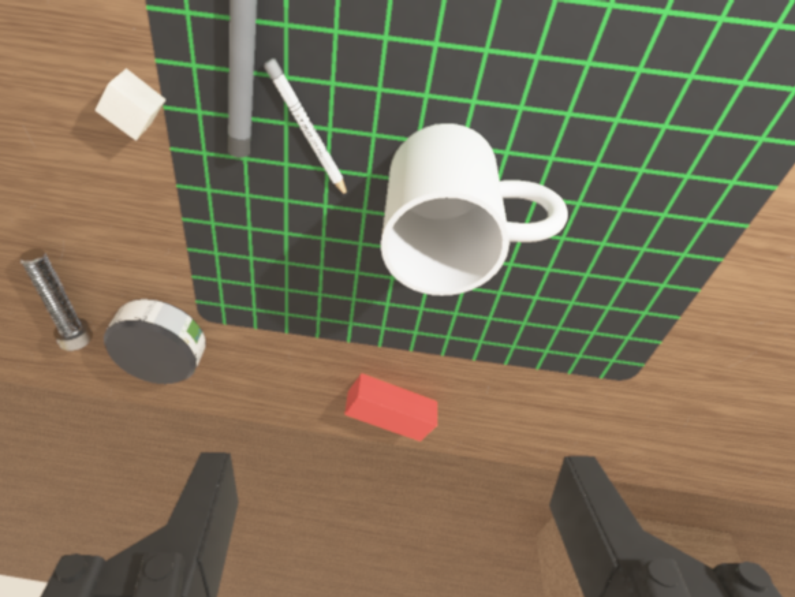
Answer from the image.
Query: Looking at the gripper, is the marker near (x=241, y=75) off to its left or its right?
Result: left
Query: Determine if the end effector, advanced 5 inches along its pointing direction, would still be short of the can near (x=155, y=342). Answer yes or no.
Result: yes
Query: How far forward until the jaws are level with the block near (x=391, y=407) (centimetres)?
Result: 29.6
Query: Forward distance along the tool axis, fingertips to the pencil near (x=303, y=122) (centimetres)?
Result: 26.8
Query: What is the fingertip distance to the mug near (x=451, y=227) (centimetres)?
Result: 27.3
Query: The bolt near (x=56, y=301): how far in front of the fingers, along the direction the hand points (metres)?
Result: 0.312
